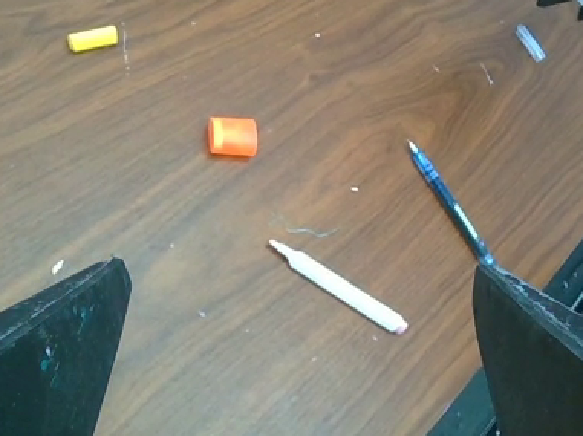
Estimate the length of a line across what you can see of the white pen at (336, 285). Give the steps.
Real span ≈ 11.3 cm
Opposite edges: (270, 243), (405, 330)
Span in pixels = √((405 − 270)² + (330 − 243)²) = 161 px
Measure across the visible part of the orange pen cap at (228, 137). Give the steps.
Real span ≈ 3.4 cm
Opposite edges: (208, 137), (257, 137)
Span in pixels = 257 − 208 = 49 px
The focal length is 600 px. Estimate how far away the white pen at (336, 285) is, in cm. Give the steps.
Distance = focal length × real span ÷ span in pixels = 600 × 11.3 ÷ 161 = 42.1 cm
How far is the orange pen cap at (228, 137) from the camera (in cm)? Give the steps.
Distance = focal length × real span ÷ span in pixels = 600 × 3.4 ÷ 49 = 41.6 cm
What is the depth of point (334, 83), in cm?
48.9
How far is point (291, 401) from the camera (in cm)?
36.9
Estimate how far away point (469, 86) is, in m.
0.561
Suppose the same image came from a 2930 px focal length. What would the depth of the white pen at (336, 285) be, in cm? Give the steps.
Distance = focal length × real span ÷ span in pixels = 2930 × 11.3 ÷ 161 = 205.6 cm
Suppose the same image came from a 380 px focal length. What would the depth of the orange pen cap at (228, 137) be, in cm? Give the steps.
Distance = focal length × real span ÷ span in pixels = 380 × 3.4 ÷ 49 = 26.4 cm
